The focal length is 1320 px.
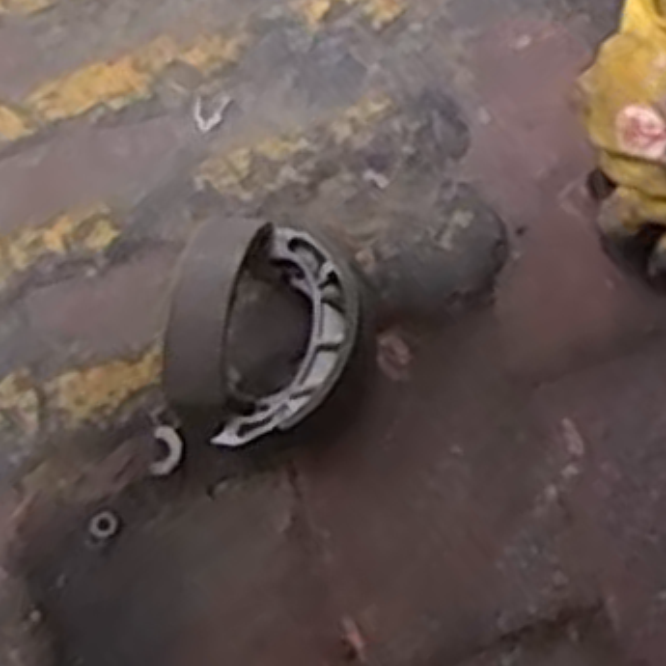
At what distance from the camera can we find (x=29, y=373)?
584mm

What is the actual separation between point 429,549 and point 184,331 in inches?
5.23

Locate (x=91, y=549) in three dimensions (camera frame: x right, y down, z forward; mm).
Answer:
(-98, 88, 560)

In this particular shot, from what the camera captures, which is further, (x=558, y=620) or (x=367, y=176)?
(x=367, y=176)

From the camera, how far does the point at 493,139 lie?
613 mm

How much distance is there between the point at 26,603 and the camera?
54.9 centimetres

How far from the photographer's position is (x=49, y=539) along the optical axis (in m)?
0.560

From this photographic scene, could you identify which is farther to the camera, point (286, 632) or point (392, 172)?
point (392, 172)

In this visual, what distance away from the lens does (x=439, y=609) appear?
524mm

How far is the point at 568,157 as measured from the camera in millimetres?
604

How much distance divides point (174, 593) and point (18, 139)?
0.773 ft

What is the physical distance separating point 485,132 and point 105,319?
0.638ft

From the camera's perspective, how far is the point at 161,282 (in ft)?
1.969

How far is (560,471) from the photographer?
54.0 cm

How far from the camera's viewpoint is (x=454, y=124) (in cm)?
61.8

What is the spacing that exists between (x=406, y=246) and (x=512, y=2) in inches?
6.03

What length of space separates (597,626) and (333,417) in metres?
0.139

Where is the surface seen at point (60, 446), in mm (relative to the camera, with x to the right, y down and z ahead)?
(-113, 47, 569)

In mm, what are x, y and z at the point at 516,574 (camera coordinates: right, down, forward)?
(73, 96, 525)

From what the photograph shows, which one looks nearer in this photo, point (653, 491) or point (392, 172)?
point (653, 491)

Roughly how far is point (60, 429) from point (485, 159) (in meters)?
0.224
